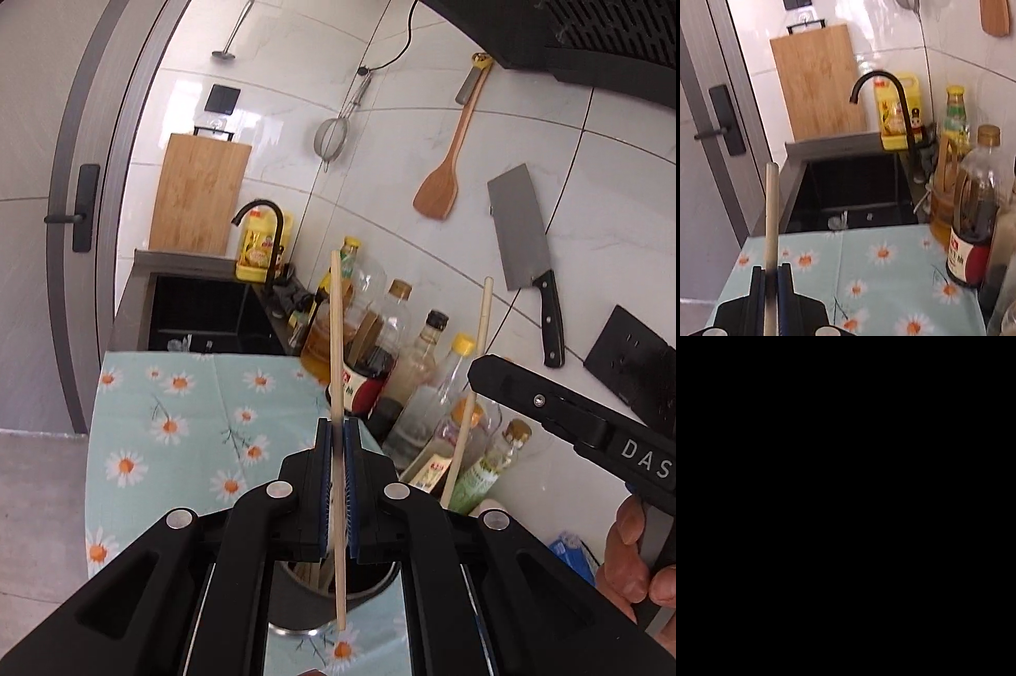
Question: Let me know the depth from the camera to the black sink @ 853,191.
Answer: 107.6 centimetres

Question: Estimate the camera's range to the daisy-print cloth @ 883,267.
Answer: 55.2 centimetres

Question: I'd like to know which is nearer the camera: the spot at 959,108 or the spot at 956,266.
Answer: The spot at 956,266

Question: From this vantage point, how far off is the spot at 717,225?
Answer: 130.2 centimetres

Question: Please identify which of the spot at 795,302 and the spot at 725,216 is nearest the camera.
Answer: The spot at 795,302

